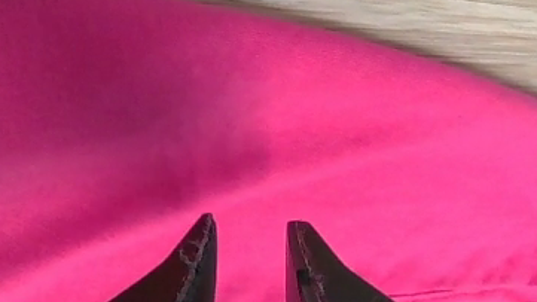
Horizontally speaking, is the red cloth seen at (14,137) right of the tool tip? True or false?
False.
